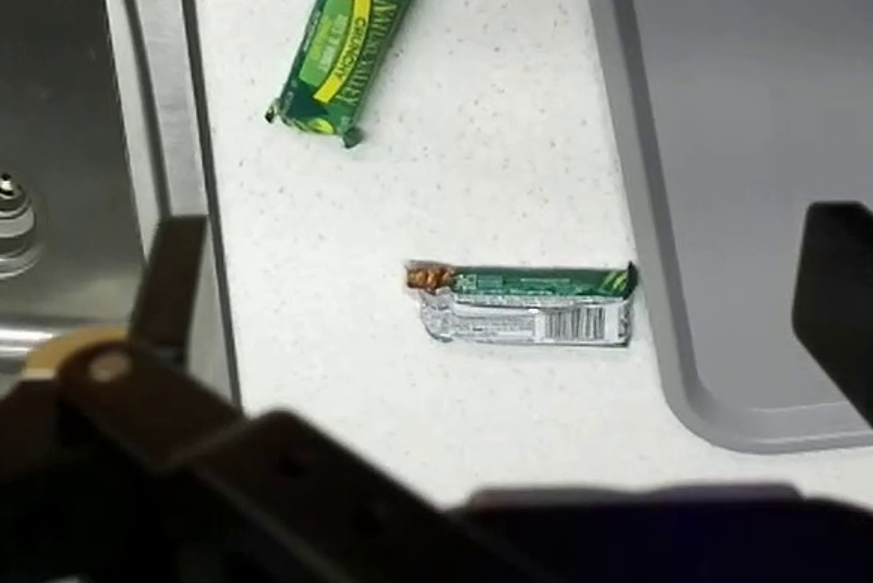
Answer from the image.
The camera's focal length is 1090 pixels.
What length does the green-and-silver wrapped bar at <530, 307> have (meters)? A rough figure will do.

I make the green-and-silver wrapped bar at <530, 307> about 0.12 m.

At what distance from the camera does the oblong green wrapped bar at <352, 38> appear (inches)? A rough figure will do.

Roughly 21 in from the viewpoint.

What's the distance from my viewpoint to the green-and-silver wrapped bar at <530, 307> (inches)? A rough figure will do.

25 in, roughly.

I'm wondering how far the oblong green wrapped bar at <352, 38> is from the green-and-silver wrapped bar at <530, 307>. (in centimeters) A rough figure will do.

They're about 20 cm apart.

